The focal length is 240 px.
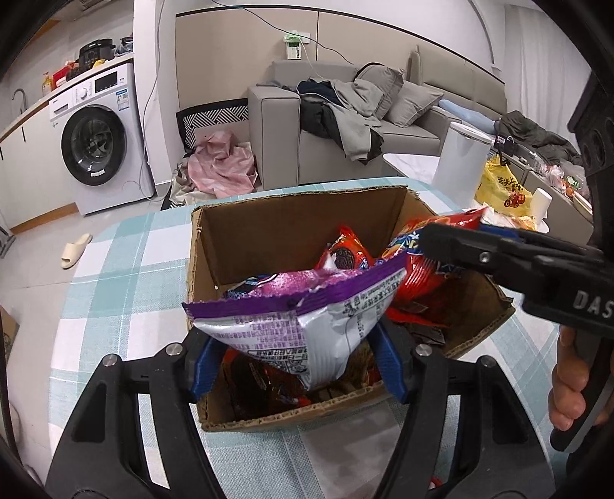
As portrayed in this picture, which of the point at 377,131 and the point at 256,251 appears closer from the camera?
the point at 256,251

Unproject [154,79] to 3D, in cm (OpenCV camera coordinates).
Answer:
(-99.1, -109.7, 98.4)

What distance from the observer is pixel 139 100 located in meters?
1.036

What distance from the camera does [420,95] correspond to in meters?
1.492

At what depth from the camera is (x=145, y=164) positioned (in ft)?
4.490

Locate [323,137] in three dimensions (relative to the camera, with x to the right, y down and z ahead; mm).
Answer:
(111, -746, 1454)

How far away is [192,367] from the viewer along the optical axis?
6.8 centimetres

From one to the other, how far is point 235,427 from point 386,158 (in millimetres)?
1161

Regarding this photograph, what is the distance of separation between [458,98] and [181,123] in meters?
3.037

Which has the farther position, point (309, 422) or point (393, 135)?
point (393, 135)

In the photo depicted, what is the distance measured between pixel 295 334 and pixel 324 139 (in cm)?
159.0

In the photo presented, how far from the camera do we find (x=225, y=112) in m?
1.720

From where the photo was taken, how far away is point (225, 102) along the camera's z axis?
5.460 feet

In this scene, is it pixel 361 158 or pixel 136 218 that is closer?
pixel 136 218

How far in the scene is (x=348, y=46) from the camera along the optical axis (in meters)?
1.527

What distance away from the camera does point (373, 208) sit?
0.846 feet

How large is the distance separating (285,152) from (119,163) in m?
1.226

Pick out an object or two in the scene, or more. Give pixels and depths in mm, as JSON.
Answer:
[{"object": "purple-and-silver foil snack bag", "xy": [303, 319], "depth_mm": 77}]
